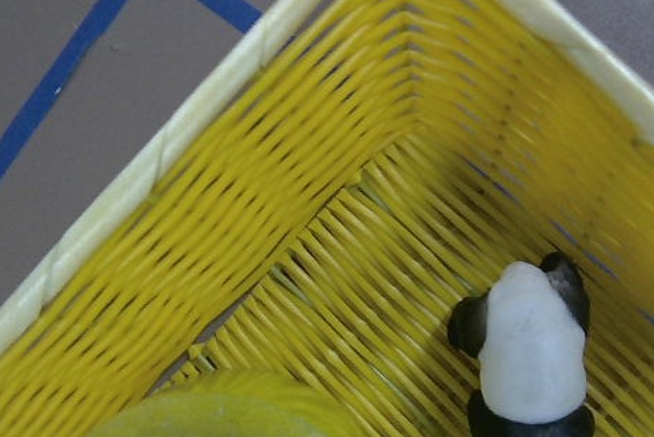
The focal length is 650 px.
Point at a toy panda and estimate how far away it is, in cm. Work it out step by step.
Pixel: (524, 330)
Edge pixels: (467, 417), (585, 389)
Apparent span = √((585 - 467)² + (417 - 389)²) = 121 px
Physical span ≈ 3.4 cm
Distance = focal length × physical span / apparent span = 650 × 3.4 / 121 = 18.3 cm
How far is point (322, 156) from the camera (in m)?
0.212
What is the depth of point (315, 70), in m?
0.187
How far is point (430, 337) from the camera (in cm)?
22.6
